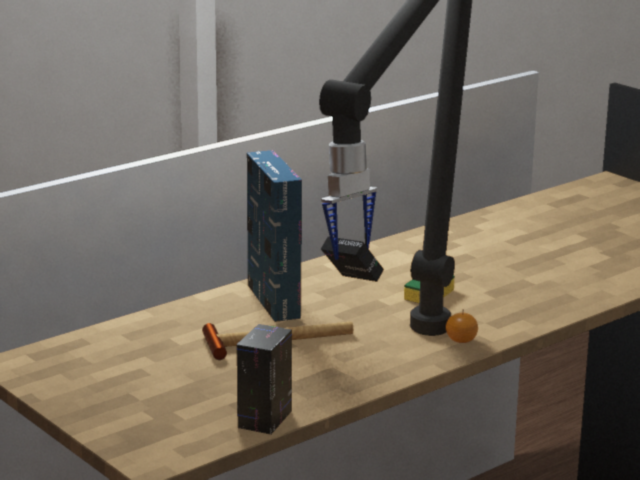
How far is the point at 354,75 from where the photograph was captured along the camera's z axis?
252.9cm

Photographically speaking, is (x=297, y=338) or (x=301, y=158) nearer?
(x=297, y=338)

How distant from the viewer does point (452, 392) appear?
4126 mm

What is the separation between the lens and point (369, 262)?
8.389 feet

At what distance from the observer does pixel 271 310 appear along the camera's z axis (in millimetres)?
2980

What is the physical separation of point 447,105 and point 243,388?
0.67 m

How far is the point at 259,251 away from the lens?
3.02m

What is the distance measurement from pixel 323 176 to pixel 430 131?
347 millimetres

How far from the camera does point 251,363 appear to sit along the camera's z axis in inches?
98.87

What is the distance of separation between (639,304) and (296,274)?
0.71 metres

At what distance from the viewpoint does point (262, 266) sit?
3.01 m

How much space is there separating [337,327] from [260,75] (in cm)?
317.6

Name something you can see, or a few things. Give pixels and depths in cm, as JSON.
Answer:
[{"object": "hammer", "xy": [298, 333], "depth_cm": 287.9}]

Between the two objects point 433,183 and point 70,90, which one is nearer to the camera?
point 433,183

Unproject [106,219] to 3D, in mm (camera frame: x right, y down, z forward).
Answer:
(-450, -43, 3221)

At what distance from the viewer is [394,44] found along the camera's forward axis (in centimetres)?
258.1

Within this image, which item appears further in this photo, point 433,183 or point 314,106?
point 314,106

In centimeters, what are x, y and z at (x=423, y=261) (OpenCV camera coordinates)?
(19.5, 4.1, 288.5)
